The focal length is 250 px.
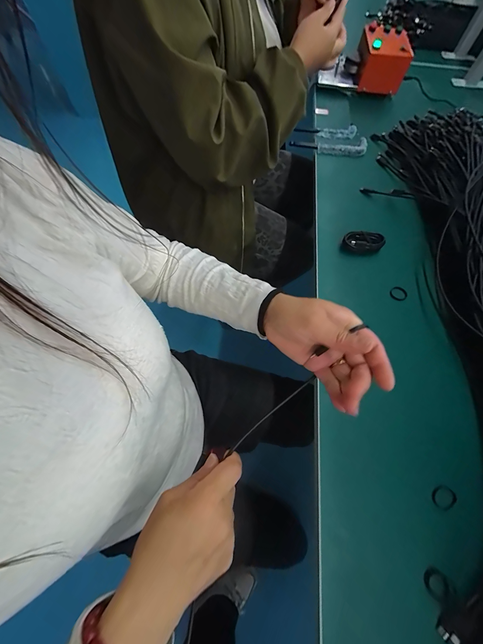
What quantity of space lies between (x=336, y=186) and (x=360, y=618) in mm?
702

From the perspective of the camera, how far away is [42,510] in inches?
5.88

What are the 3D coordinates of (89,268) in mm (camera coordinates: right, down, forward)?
(-121, -42, 203)

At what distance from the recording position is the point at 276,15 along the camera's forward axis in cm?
49.2

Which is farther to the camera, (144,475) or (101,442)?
(144,475)

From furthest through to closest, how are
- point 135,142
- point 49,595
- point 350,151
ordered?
point 350,151 > point 135,142 > point 49,595

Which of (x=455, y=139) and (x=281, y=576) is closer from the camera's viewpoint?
(x=455, y=139)

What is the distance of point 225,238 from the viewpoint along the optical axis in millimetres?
594

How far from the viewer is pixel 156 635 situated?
172 millimetres

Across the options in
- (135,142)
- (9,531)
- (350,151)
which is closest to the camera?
(9,531)

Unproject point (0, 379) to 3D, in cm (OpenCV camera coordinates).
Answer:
(-14.6, 3.5, 15.4)

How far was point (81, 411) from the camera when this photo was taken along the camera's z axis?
0.175 m

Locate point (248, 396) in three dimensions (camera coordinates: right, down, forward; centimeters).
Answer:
(1.4, 14.6, 49.4)

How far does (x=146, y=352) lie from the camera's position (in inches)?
8.42

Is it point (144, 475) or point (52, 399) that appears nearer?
point (52, 399)

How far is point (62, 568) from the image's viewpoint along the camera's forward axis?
0.168 metres

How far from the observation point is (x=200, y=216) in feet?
1.879

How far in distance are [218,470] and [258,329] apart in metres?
0.150

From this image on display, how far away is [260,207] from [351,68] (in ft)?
1.391

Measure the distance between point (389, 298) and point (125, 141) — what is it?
59.1 centimetres

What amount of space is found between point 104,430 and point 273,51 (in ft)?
1.857

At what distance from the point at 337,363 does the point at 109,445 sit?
0.215 meters

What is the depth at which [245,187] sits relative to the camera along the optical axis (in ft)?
1.856
